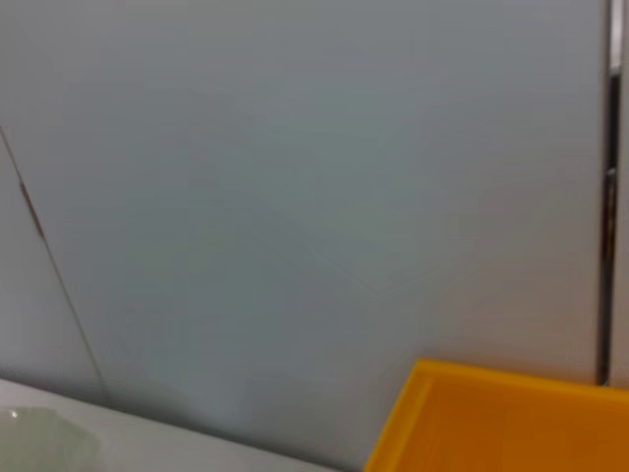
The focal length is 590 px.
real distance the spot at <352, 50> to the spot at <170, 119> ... 130 millimeters.
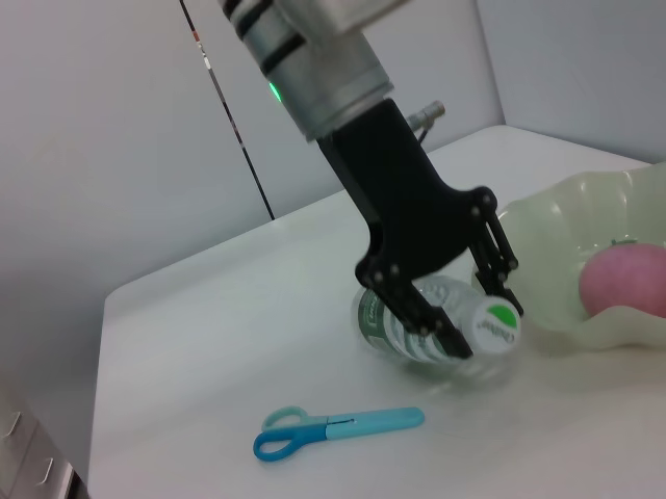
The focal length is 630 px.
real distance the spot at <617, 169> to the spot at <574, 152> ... 83 millimeters.
